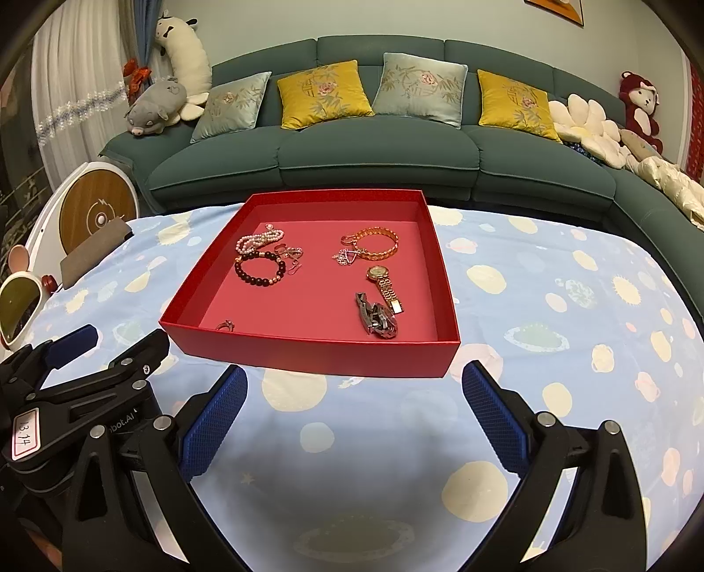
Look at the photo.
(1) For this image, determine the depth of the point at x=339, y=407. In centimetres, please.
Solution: 18.7
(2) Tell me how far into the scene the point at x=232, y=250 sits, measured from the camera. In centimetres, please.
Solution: 31.7
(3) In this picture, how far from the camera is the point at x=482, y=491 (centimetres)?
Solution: 12.7
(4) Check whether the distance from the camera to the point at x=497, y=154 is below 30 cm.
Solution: No.
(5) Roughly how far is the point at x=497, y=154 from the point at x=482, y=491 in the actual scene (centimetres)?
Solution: 96.0
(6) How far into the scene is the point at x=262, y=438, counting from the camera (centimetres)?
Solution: 16.8
